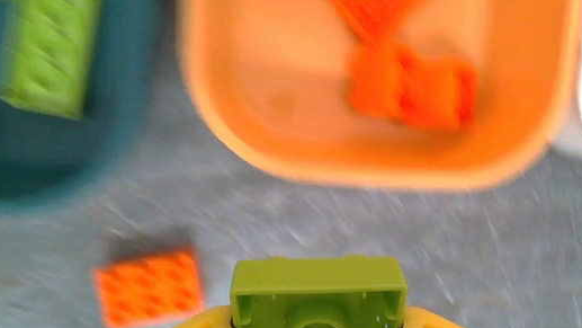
1. To push the lime green lego seen at column 48, row 54 off the nearer of the photo's left and right edges, which side of it do I poke, right or left?
Right
2. Printed on a clear overhead transparency and flipped over, which side of the lime green lego seen at column 48, row 54 would the orange brick seen at column 153, row 289 show up on, left or right?
Left
3. Looking from the bottom of the picture upward, is the orange brick seen at column 153, row 289 seen earlier than the lime green lego seen at column 48, row 54?
Yes
